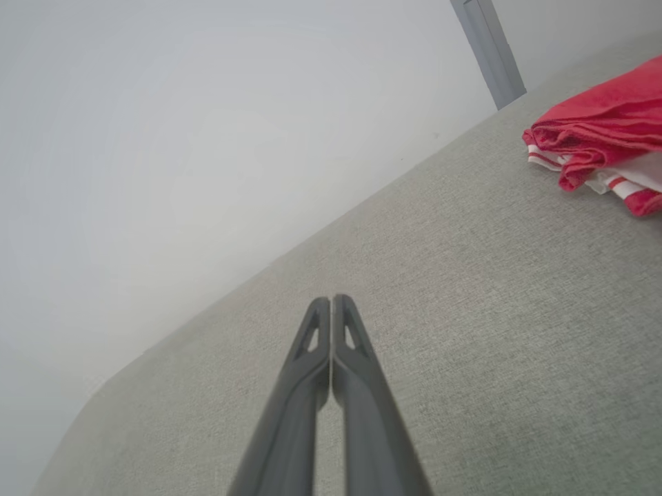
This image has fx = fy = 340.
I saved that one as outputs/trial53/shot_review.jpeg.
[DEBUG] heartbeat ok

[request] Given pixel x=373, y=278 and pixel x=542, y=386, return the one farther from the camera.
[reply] pixel x=373, y=278
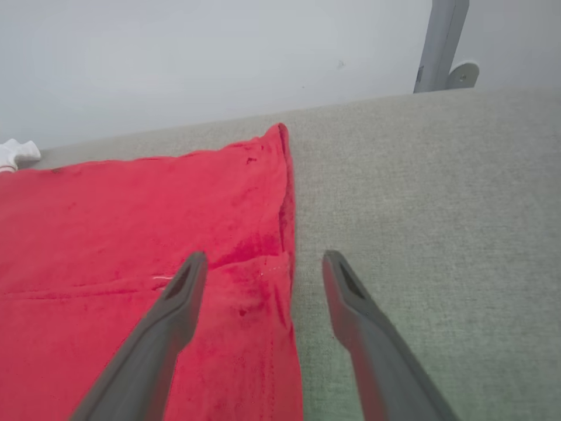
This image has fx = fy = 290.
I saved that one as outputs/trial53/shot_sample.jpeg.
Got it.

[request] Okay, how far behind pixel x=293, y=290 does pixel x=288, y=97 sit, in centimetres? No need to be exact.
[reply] 28 cm
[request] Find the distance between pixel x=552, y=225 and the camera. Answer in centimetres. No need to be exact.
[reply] 18 cm
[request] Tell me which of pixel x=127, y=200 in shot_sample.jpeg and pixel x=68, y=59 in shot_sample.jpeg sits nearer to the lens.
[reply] pixel x=127, y=200 in shot_sample.jpeg
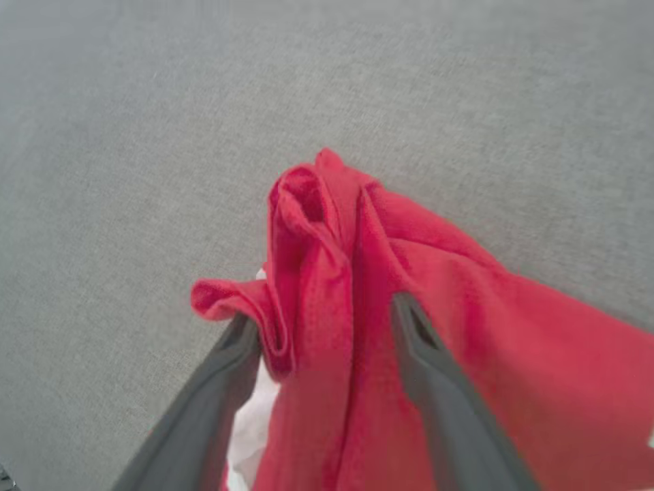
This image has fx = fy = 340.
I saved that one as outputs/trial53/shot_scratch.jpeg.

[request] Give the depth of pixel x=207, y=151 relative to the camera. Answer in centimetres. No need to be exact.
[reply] 22 cm
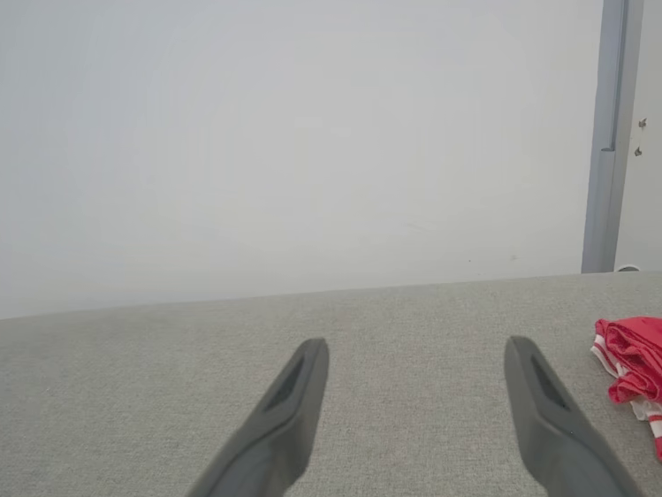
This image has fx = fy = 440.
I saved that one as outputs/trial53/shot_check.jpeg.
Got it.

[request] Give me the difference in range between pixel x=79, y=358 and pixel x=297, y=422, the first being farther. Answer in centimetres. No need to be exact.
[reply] 39 cm
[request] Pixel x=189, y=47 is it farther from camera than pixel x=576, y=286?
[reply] yes
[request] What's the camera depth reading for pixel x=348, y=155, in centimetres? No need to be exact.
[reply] 64 cm
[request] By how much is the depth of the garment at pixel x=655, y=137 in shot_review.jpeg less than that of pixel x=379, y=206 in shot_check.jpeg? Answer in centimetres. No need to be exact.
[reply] 49 cm
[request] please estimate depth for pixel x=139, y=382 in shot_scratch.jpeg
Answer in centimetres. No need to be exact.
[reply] 19 cm
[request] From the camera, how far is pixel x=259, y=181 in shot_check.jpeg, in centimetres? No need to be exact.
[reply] 68 cm
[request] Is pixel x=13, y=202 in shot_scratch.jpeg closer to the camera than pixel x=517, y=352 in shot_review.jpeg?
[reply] no
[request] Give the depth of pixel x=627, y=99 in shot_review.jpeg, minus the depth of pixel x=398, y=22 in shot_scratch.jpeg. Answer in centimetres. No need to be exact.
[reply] -4 cm
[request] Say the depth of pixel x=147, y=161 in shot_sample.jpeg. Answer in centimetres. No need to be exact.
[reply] 27 cm
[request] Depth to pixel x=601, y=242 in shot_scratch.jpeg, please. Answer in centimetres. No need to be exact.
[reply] 15 cm
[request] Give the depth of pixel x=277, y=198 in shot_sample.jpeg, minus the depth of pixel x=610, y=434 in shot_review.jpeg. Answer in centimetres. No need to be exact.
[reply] 6 cm
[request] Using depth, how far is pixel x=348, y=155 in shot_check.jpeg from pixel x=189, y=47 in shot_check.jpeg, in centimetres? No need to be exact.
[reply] 25 cm
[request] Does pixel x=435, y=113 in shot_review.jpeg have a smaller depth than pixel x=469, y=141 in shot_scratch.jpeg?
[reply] no
